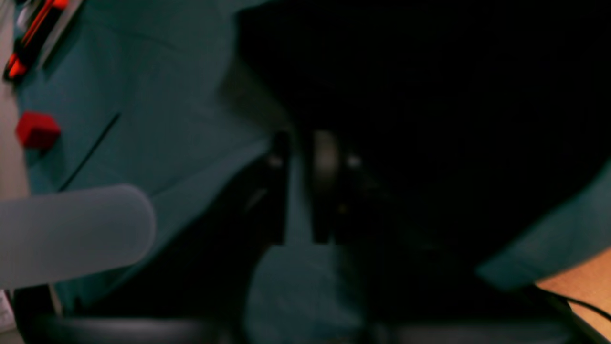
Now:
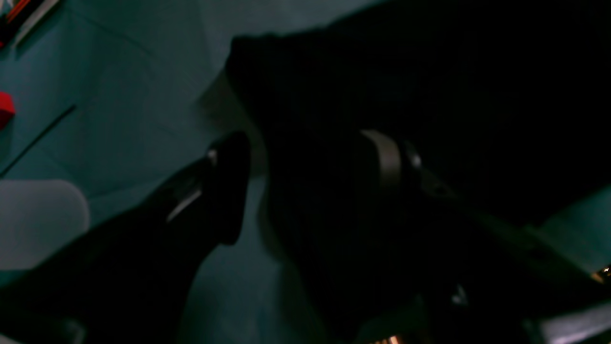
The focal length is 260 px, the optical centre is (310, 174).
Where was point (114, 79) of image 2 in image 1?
[144, 77]
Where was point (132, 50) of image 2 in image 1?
[155, 44]
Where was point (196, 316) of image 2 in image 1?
[265, 296]
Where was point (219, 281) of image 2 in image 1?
[281, 259]
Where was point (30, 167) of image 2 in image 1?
[91, 178]
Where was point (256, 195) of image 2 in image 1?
[303, 166]
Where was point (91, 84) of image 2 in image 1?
[125, 87]
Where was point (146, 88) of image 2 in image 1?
[175, 79]
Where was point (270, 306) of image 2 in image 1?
[338, 279]
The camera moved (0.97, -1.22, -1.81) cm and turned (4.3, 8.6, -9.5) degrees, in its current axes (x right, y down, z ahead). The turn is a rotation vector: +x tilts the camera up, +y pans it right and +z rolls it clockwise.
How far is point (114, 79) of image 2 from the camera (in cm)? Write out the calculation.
Match in image 1: (144, 77)
Lens distortion: small
Without the rotation = (144, 77) rotated by (-4.3, -8.6, 9.5) degrees = (109, 58)
Parallax in y = 58 - 79 = -21 px
Pixels from centre = 58 - 174 = -116 px
Depth = (focal length * move down - pixels from centre * move ahead) / parallax = (260 * (-1.22) - (-116) * (-1.81)) / (-21) = (-317.2 - 209.96) / (-21) = -527.16 / (-21) = 25.1 cm
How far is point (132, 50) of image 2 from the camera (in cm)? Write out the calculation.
Match in image 1: (155, 44)
Lens distortion: small
Without the rotation = (155, 44) rotated by (-4.3, -8.6, 9.5) degrees = (129, 28)
Parallax in y = 28 - 50 = -22 px
Pixels from centre = 28 - 174 = -146 px
Depth = (focal length * move down - pixels from centre * move ahead) / parallax = (260 * (-1.22) - (-146) * (-1.81)) / (-22) = (-317.2 - 264.26) / (-22) = -581.46 / (-22) = 26.4 cm
